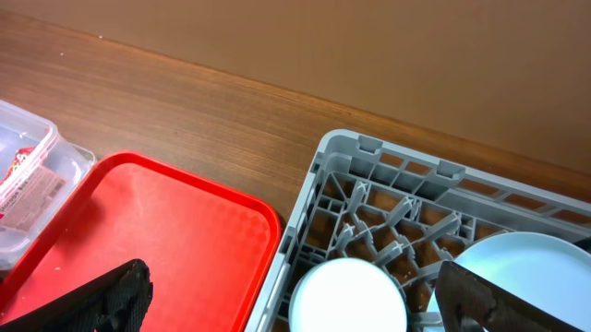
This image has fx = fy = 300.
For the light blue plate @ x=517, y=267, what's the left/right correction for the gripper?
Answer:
Right: 0.212 m
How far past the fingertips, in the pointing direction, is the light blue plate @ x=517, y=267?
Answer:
0.145 m
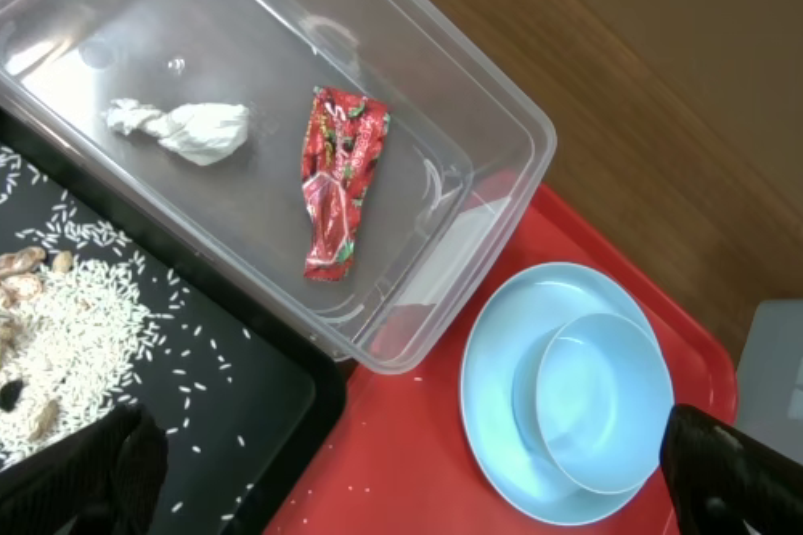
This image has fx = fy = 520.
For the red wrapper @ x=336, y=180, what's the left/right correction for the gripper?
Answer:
Left: 0.051 m
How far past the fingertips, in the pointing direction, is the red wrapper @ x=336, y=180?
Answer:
0.260 m
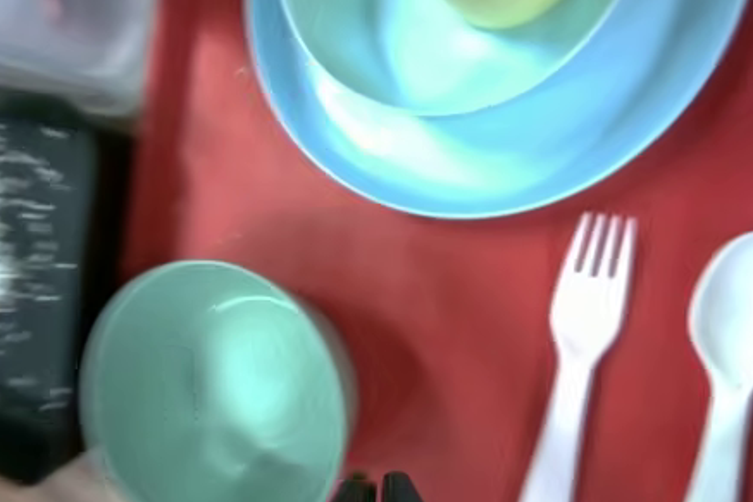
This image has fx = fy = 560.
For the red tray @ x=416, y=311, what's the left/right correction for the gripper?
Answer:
Right: 0.017 m
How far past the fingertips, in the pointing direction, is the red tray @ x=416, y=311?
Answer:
0.145 m
